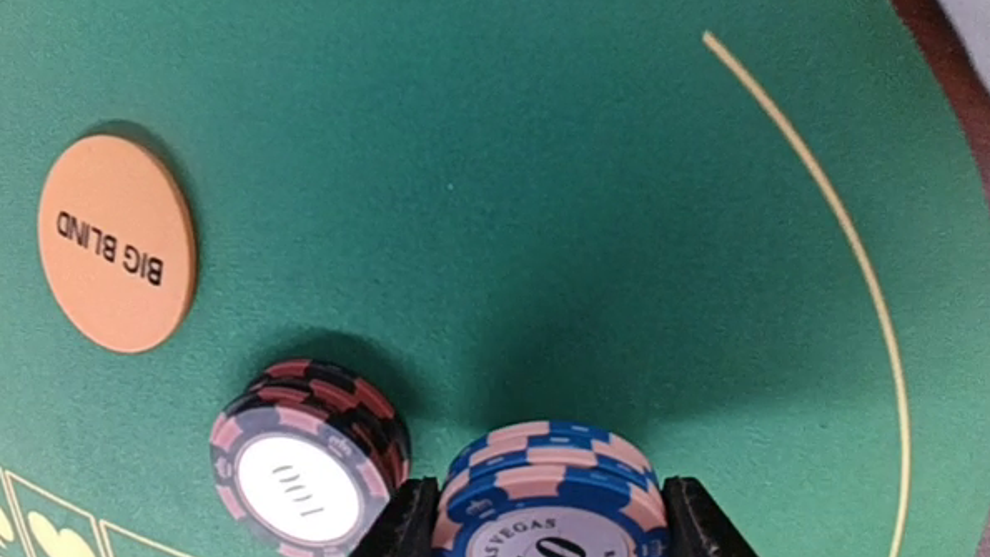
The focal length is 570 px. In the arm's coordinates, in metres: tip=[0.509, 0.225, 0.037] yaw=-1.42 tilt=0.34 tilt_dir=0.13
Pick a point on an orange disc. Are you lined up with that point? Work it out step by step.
Orange disc: pixel (117, 245)
Where the gripper would land: (549, 511)
Offset right in the image ≈ -0.094 m
Offset up in the image ≈ 0.048 m
Image right, in the arm's axes = (cos(yaw), sin(yaw)) = (cos(-1.42), sin(-1.42)) = (0.150, -0.989)
Image up, in the arm's axes = (-sin(yaw), cos(yaw)) = (0.989, 0.150)
Move = offset right × image right + offset up × image up = -0.094 × (0.150, -0.989) + 0.048 × (0.989, 0.150) = (0.033, 0.100) m
New position = tip + move = (0.509, 0.225) + (0.033, 0.100) = (0.542, 0.325) m
Distance to move = √(0.033² + 0.100²) = 0.105 m
Lined up (within 0.02 m)? 0.105 ≥ 0.02, so no
